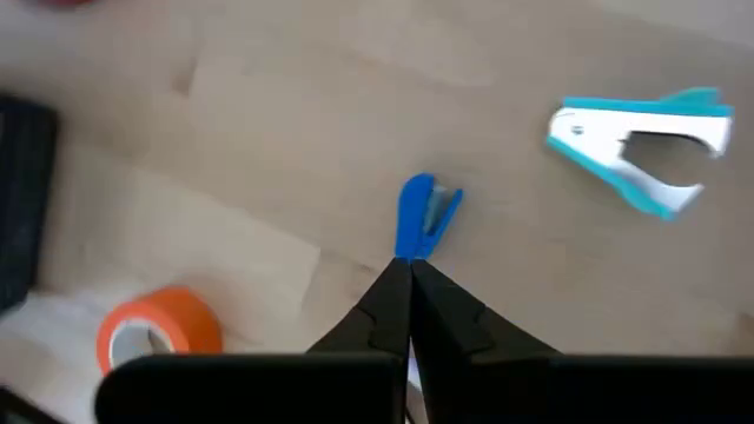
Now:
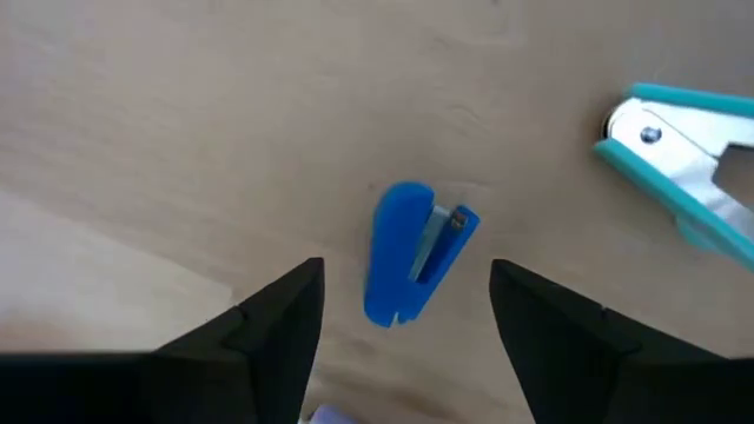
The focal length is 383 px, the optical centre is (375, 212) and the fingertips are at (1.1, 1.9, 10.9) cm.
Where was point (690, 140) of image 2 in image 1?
[604, 131]
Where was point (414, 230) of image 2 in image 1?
[422, 200]
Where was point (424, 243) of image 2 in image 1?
[428, 211]
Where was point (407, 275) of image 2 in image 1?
[419, 231]
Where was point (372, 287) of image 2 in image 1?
[399, 240]
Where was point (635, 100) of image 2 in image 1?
[566, 109]
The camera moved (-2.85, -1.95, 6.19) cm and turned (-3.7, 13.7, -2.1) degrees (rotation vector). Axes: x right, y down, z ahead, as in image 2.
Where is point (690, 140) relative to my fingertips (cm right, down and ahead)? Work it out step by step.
In image 1: (604, 131)
Lens distortion: small
With the camera's turn undone = (604, 131) rotated by (3.7, -13.7, 2.1) degrees = (498, 121)
Disparity in x = 498 - 690 = -192 px
Pixels from centre = 498 - 375 = 123 px
Depth = (focal length * move right - pixels from centre * move ahead) / disparity = (383 * (-2.85) - 123 * 6.19) / (-192) = (-1091.55 - 761.37) / (-192) = -1852.92 / (-192) = 9.7 cm
Right of the camera = (x - centre x) * depth / focal length = (690 - 375) * 9.7 / 383 = 8.0 cm
Down from the camera = (y - centre y) * depth / focal length = (140 - 212) * 9.7 / 383 = -1.8 cm
Offset = (right, down, depth) - fingertips = (8.0, -1.8, 9.7) - (1.1, 1.9, 10.9) = (6.9, -3.7, -1.2) cm
If I closed now, would that point be between the fingertips? no
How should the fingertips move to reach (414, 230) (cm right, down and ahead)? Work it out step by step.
In image 1: (422, 200)
Lens distortion: small
With the camera's turn undone = (422, 200) rotated by (3.7, -13.7, 2.1) degrees = (331, 175)
Disparity in x = 331 - 414 = -83 px
Pixels from centre = 331 - 375 = -44 px
Depth = (focal length * move right - pixels from centre * move ahead) / disparity = (383 * (-2.85) - (-44) * 6.19) / (-83) = (-1091.55 - (-272.36)) / (-83) = -819.19 / (-83) = 9.9 cm
Right of the camera = (x - centre x) * depth / focal length = (414 - 375) * 9.9 / 383 = 1.0 cm
Down from the camera = (y - centre y) * depth / focal length = (230 - 212) * 9.9 / 383 = 0.5 cm
Offset = (right, down, depth) - fingertips = (1.0, 0.5, 9.9) - (1.1, 1.9, 10.9) = (-0.1, -1.4, -1.0) cm
If I closed now, would that point be between the fingertips? maybe
